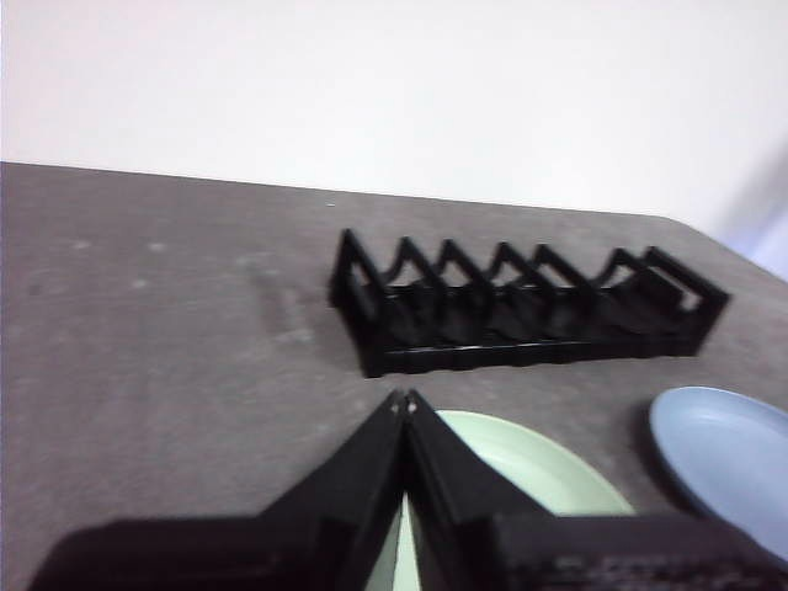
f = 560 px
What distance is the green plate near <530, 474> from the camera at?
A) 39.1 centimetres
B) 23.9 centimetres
A) 39.1 centimetres
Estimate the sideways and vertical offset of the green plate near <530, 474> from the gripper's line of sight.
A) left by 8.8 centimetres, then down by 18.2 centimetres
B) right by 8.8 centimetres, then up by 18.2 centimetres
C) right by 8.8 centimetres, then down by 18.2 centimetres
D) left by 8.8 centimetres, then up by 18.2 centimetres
C) right by 8.8 centimetres, then down by 18.2 centimetres
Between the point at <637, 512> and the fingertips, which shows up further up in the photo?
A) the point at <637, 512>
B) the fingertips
B) the fingertips
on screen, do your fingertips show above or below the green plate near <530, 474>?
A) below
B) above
B) above
